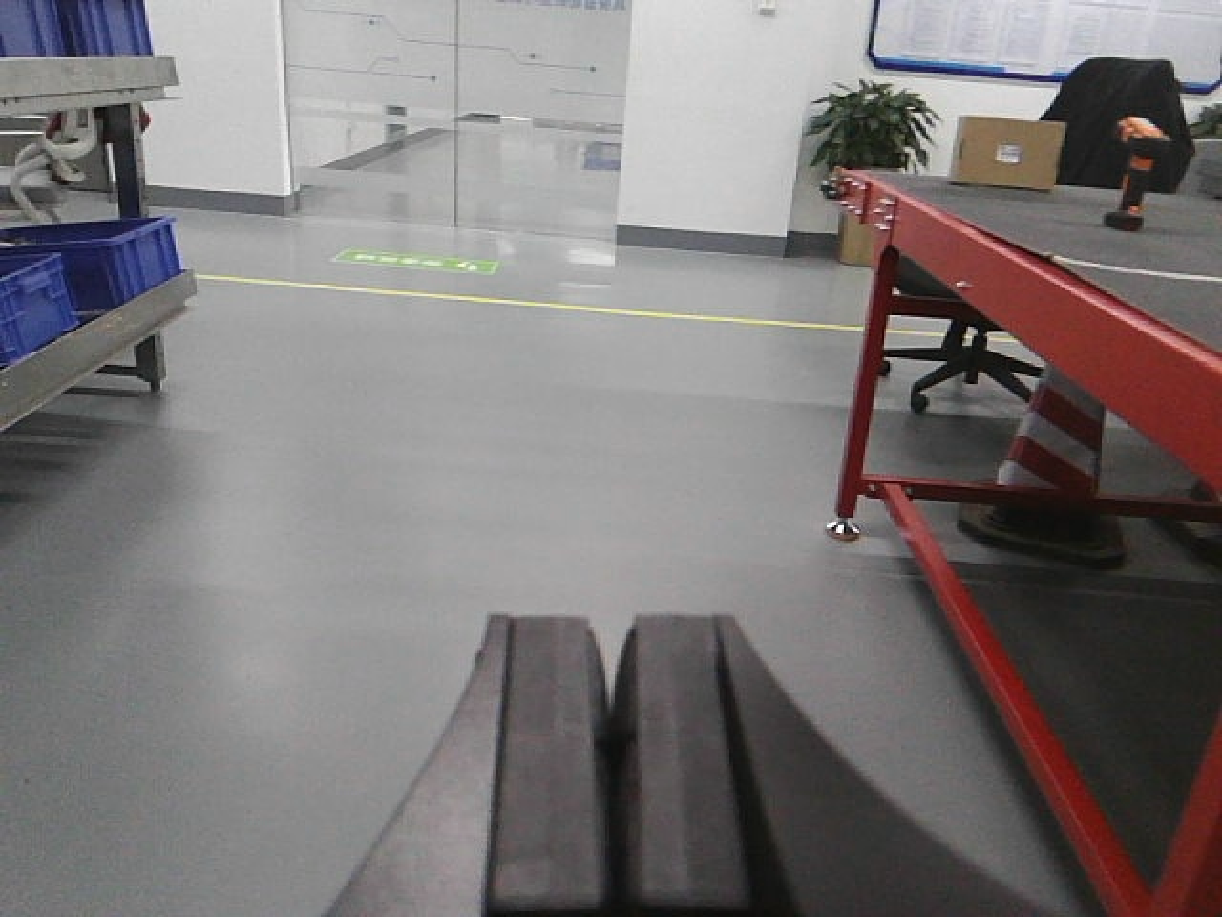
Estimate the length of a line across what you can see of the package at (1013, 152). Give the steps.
Real size ≈ 23.8 cm
Edges: (955, 148), (1058, 156)
Apparent size = √((1058 − 955)² + (156 − 148)²) = 103 px
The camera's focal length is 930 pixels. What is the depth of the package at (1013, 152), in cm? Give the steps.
Distance = focal length × real size ÷ apparent size = 930 × 23.8 ÷ 103 = 214.9 cm
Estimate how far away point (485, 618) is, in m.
1.713
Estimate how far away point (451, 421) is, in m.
2.637
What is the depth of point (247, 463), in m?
2.291
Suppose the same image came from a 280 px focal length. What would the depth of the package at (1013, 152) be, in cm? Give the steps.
Distance = focal length × real size ÷ apparent size = 280 × 23.8 ÷ 103 = 64.7 cm
